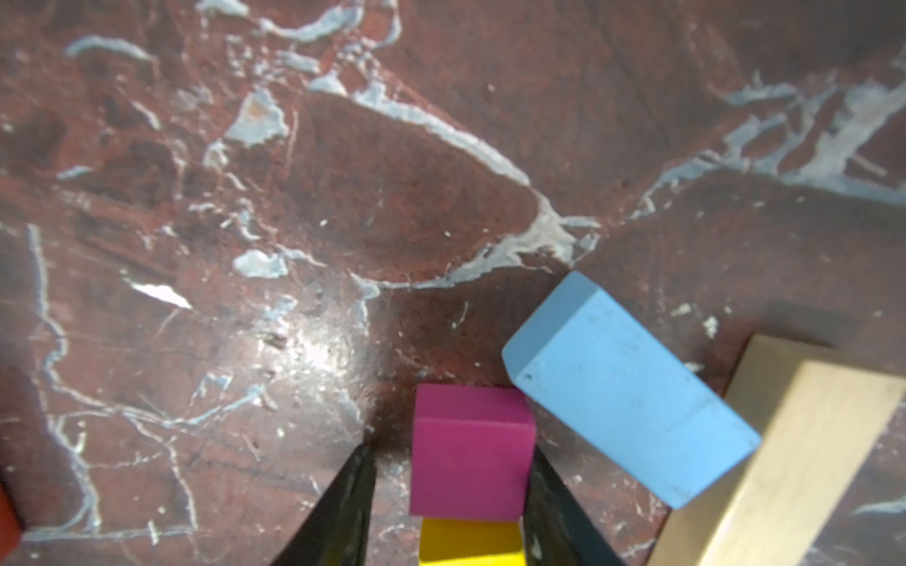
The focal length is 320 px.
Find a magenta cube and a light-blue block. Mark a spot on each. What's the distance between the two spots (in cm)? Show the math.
Magenta cube: at (473, 435), depth ≈ 8.1 cm
Light-blue block: at (583, 358), depth ≈ 7.3 cm
Gap across the image ≈ 3.2 cm
Depth gap = 8.1 - 7.3 = 0.8 cm
Total distance = √(gap across the image² + depth gap²) = √(3.2² + 0.8²) = 3.3 cm
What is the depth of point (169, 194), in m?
0.08
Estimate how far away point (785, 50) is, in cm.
7.1
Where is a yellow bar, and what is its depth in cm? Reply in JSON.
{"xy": [819, 405], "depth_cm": 7.8}
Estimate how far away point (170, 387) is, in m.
0.09
